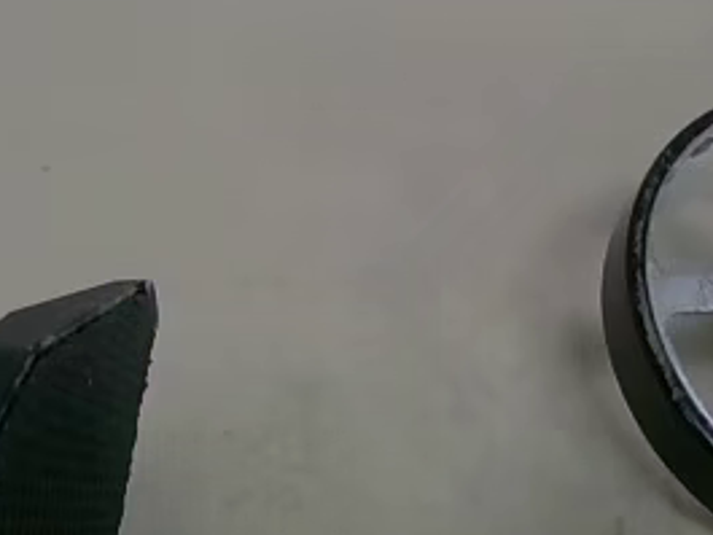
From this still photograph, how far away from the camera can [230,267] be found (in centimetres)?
18.7

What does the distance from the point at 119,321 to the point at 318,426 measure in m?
0.077

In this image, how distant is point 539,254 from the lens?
191 millimetres

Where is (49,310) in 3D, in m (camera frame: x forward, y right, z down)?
(0.092, -0.026, 0.004)

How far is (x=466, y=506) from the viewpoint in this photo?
0.160m

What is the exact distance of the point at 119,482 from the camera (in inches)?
3.71

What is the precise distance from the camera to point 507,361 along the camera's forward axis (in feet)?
0.580

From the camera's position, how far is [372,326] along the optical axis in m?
0.181

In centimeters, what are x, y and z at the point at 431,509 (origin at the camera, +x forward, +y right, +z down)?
(16.0, 1.1, 3.6)

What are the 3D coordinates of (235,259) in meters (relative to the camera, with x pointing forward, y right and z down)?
(0.188, -0.021, -0.002)

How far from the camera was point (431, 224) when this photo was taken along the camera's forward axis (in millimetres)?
195

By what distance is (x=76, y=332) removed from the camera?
0.278 ft

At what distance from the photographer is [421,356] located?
0.177 m
